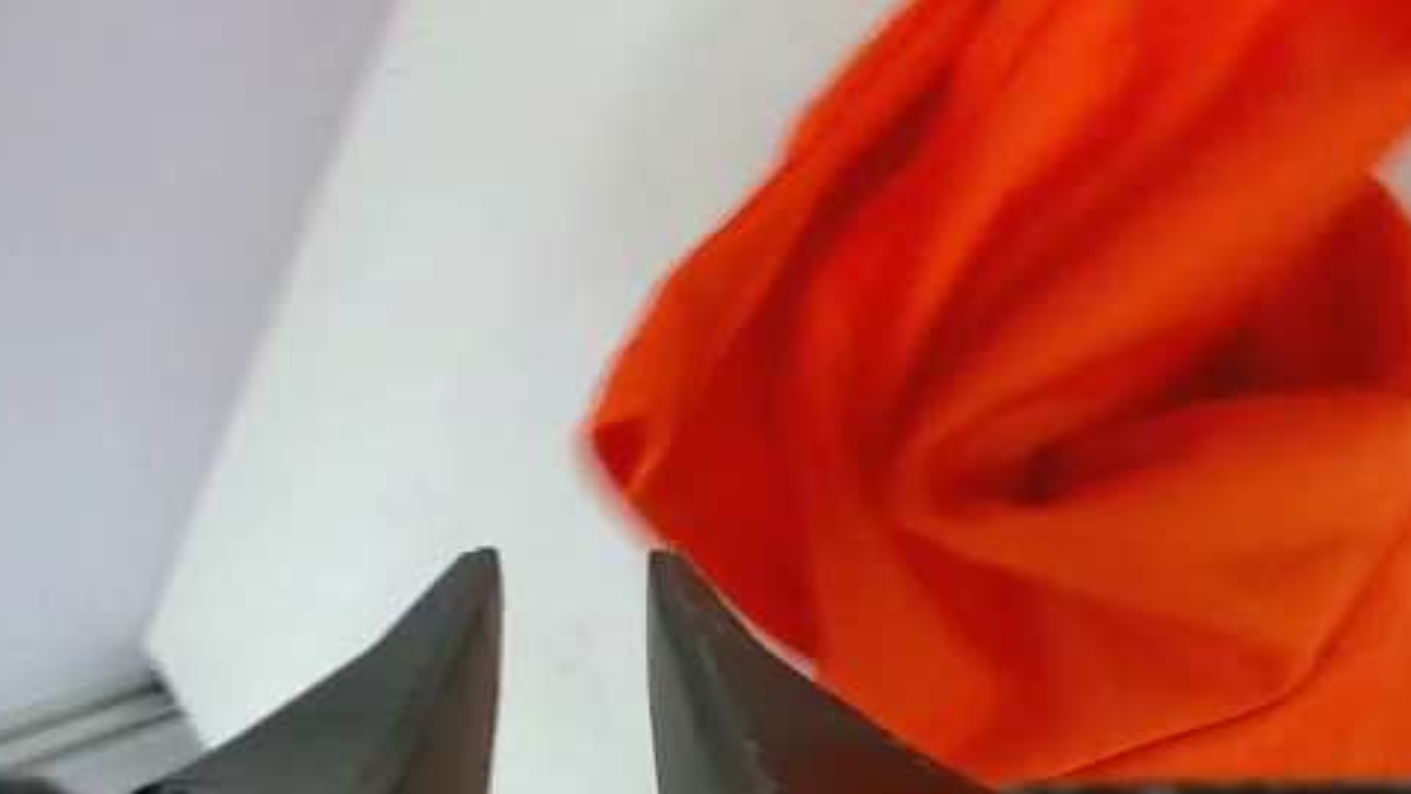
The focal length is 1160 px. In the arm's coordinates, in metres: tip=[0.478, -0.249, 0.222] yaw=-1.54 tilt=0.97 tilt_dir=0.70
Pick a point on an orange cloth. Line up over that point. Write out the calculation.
Orange cloth: at (1031, 408)
Going straight down, the gripper lands at: (998, 434)
Offset right in the image ≈ 0.005 m
Offset up in the image ≈ 0.006 m
Image right, in the arm's axes = (cos(yaw), sin(yaw)) = (cos(-1.54), sin(-1.54)) = (0.031, -1.000)
Image up, in the arm's axes = (-sin(yaw), cos(yaw)) = (1.000, 0.031)
Move = offset right × image right + offset up × image up = 0.005 × (0.031, -1.000) + 0.006 × (1.000, 0.031) = (0.006, -0.005) m
New position = tip + move = (0.478, -0.249) + (0.006, -0.005) = (0.484, -0.254) m
Length of the move = √(0.006² + (-0.005)²) = 0.008 m
Lined up before moving (within 0.02 m)? 0.008 < 0.02, so yes
